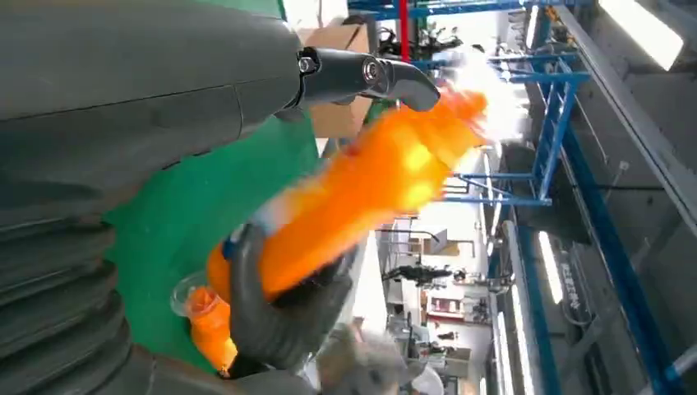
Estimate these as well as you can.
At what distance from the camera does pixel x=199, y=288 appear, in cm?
About 45.0 cm.
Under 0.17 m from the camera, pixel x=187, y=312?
No.
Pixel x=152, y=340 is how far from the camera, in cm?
About 38.7 cm.
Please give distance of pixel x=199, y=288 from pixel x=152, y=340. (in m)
About 0.080 m.
